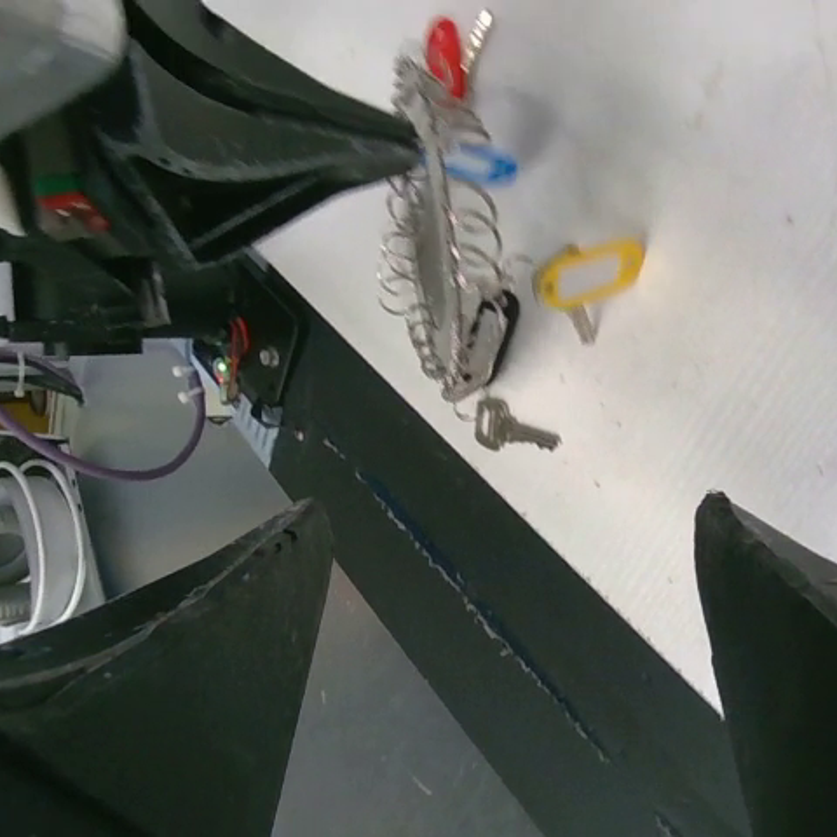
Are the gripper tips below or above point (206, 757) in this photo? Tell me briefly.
In the photo, the gripper tips are above point (206, 757).

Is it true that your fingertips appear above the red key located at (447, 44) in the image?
No.

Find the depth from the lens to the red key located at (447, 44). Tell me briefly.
It's 36.5 cm away.

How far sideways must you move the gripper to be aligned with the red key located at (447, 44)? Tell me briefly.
3.3 cm left or so.

